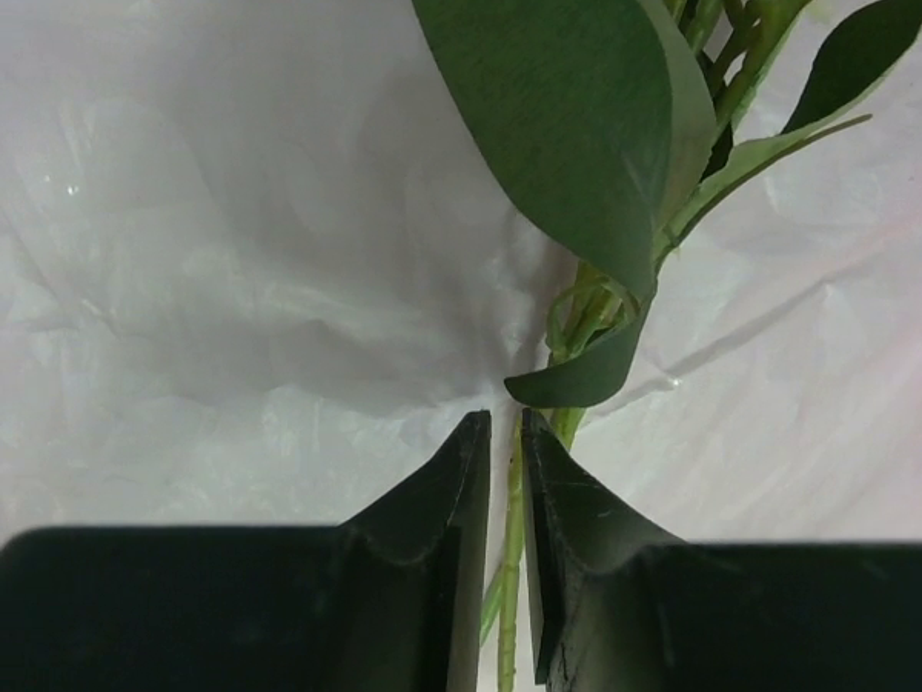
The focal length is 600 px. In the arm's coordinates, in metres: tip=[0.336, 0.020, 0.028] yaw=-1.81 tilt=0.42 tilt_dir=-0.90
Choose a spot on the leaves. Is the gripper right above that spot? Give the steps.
Leaves: pixel (584, 149)
Spot straight below the gripper: (491, 398)
Error right in the picture ≈ 0.006 m
Error up in the picture ≈ 0.072 m
Picture right, in the arm's axes = (cos(yaw), sin(yaw)) = (cos(-1.81), sin(-1.81)) = (-0.237, -0.972)
Picture up, in the arm's axes = (-sin(yaw), cos(yaw)) = (0.972, -0.237)
Move = error right × picture right + error up × picture up = 0.006 × (-0.237, -0.972) + 0.072 × (0.972, -0.237) = (0.069, -0.023) m
New position = tip + move = (0.336, 0.020) + (0.069, -0.023) = (0.405, -0.003) m
Length of the move = √(0.069² + (-0.023)²) = 0.073 m
Lined up (within 0.02 m)? 0.073 ≥ 0.02, so no
